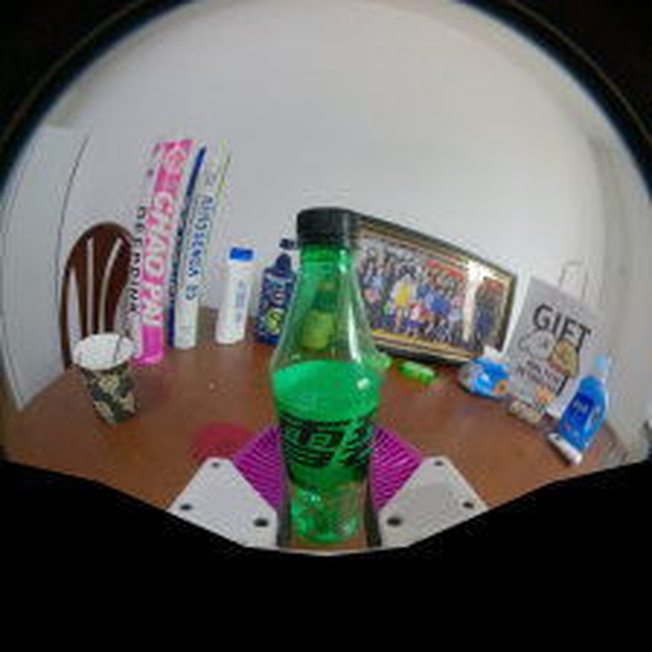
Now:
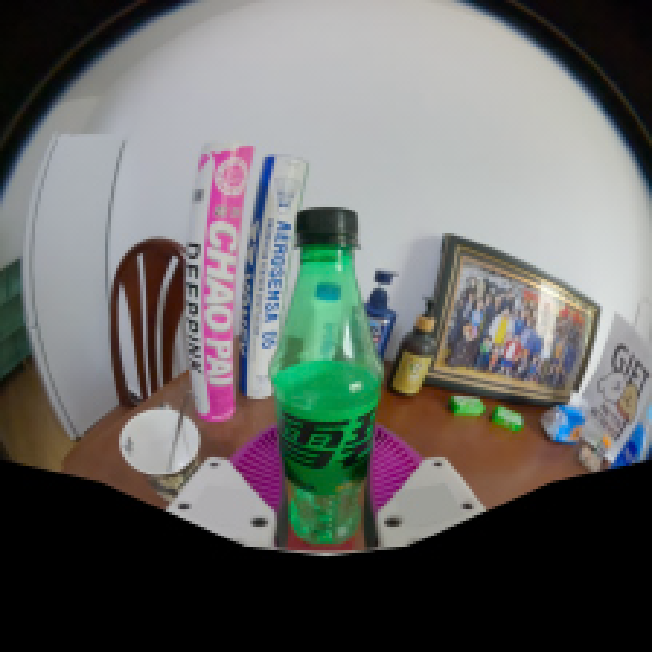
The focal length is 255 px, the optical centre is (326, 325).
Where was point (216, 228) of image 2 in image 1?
[160, 196]
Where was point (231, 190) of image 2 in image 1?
[173, 169]
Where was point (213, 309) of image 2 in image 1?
[151, 258]
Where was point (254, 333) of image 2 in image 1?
[180, 286]
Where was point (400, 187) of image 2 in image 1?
[311, 175]
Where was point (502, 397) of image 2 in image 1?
[412, 356]
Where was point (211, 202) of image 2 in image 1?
[158, 177]
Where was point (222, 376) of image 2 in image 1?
[154, 318]
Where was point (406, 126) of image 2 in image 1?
[323, 124]
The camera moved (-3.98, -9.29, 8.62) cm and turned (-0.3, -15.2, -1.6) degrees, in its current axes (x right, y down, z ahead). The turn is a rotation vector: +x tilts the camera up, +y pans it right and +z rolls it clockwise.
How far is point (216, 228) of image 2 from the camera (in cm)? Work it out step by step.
In image 1: (160, 196)
Lens distortion: too large to triangulate
Depth by eye ≈ 25.0 cm
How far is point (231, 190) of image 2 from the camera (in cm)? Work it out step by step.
In image 1: (173, 169)
Lens distortion: too large to triangulate
Depth by eye ≈ 24.0 cm
